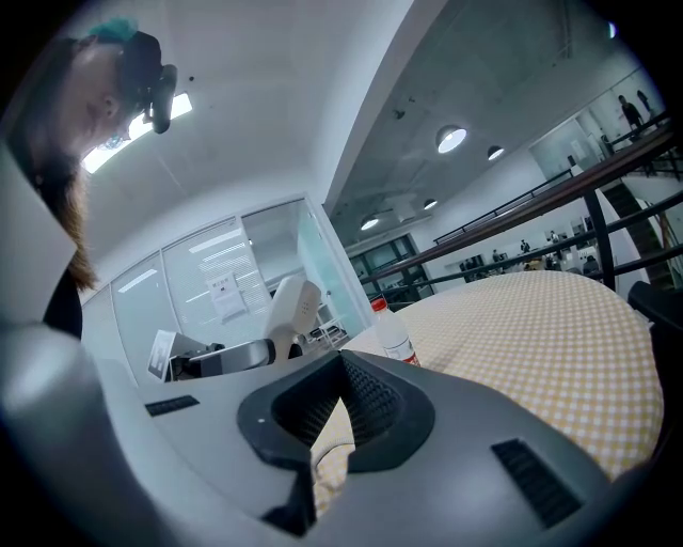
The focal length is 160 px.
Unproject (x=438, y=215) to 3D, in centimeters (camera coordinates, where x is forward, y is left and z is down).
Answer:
(586.8, -405.2, -232.8)

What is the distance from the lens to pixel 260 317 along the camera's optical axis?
1615 millimetres

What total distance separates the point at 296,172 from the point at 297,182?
0.184m

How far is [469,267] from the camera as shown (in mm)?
5573

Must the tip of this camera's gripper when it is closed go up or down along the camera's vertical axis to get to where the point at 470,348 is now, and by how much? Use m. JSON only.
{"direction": "down", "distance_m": 0.141}

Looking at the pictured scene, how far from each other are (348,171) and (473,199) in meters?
5.470

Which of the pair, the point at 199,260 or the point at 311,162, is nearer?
the point at 199,260

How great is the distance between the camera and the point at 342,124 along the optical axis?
1.149 metres

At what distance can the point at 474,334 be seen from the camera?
1.154 ft

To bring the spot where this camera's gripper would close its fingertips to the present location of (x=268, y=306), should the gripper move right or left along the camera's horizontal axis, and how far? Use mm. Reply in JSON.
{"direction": "left", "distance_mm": 783}

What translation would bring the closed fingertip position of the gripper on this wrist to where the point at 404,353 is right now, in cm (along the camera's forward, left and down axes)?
(20.3, -14.6, 12.2)

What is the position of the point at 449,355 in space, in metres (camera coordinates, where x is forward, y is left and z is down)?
(0.342, -0.284, 0.217)

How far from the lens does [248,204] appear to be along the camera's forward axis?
6.027 ft

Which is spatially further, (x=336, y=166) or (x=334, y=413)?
(x=336, y=166)

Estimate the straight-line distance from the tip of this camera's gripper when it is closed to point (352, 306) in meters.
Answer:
1.938

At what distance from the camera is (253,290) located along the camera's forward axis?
5.413 ft

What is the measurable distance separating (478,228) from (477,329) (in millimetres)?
644

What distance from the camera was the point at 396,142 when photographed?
105.80 inches

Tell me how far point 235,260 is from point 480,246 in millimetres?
7340

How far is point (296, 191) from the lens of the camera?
2052 millimetres

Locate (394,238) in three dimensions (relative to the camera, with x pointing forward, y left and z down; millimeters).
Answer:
(5961, -2089, -1262)

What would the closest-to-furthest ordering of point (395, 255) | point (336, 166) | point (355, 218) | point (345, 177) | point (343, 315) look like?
point (336, 166), point (345, 177), point (343, 315), point (355, 218), point (395, 255)

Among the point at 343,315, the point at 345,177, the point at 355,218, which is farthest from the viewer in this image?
the point at 355,218

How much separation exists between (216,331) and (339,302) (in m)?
1.663

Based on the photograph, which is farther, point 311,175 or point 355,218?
point 355,218

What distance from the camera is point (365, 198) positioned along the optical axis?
183.69 inches

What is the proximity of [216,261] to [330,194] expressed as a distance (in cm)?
161.4
